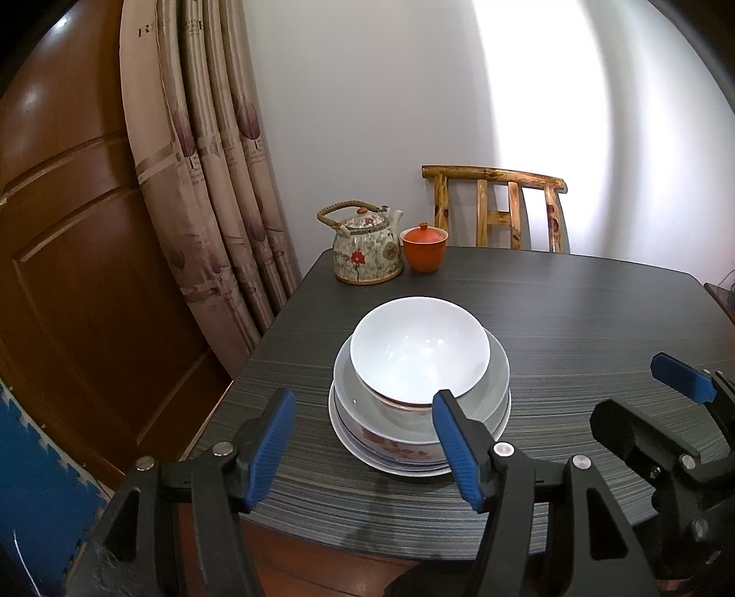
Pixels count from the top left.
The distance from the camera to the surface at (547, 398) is 26.3 cm.
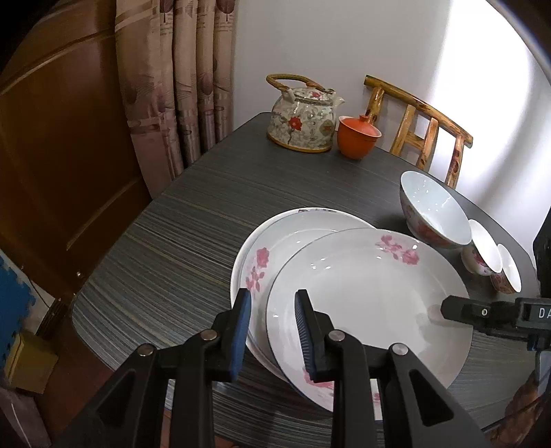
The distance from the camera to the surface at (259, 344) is 13.7 cm.
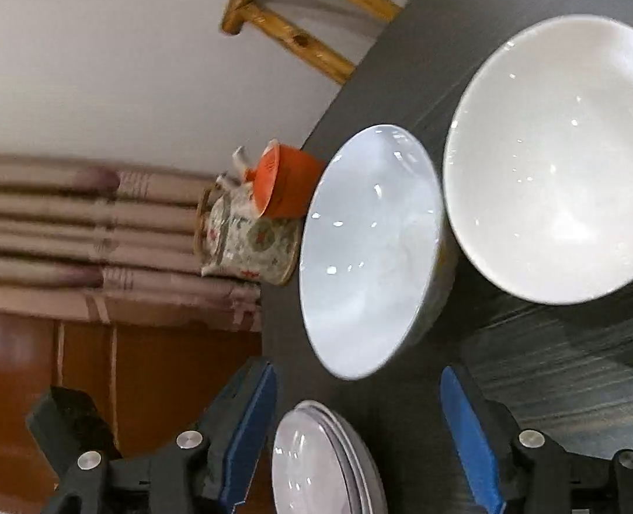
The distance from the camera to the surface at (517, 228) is 12.9 cm.
